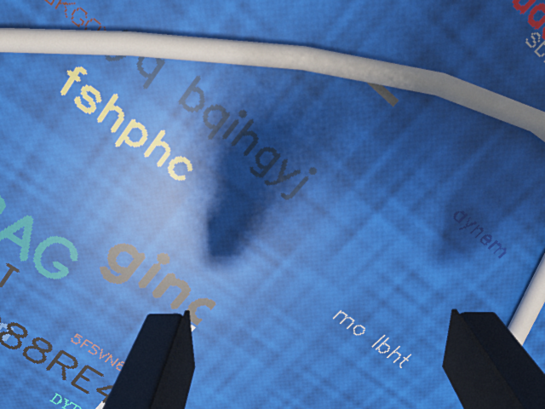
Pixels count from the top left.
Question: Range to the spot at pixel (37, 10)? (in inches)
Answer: 4.4

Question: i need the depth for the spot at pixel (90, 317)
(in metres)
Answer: 0.144

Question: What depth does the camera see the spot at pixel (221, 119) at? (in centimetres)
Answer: 12.2

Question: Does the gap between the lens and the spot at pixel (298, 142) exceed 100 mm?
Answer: Yes.

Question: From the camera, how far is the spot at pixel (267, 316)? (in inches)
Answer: 5.7

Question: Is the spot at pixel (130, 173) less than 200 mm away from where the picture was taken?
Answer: Yes.

